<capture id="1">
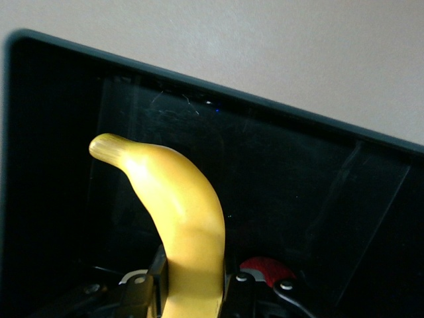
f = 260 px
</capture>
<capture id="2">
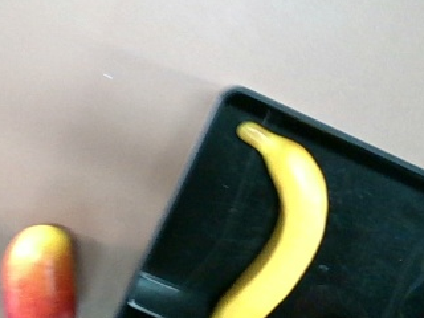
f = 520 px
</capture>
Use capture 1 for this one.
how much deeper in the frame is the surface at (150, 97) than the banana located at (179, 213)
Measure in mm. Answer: 103
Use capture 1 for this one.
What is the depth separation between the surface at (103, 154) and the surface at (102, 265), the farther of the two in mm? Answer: 150
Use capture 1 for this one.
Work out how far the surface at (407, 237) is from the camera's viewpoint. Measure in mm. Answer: 239
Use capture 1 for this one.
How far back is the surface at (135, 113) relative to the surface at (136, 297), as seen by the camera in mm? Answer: 142
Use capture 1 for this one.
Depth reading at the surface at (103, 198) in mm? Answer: 272
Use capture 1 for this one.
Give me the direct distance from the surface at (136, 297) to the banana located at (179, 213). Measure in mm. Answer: 45
